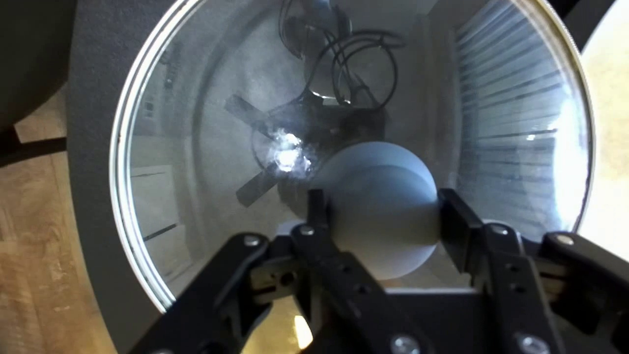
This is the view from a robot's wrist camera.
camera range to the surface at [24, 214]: 112 centimetres
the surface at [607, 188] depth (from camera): 32 centimetres
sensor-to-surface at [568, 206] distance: 21 centimetres
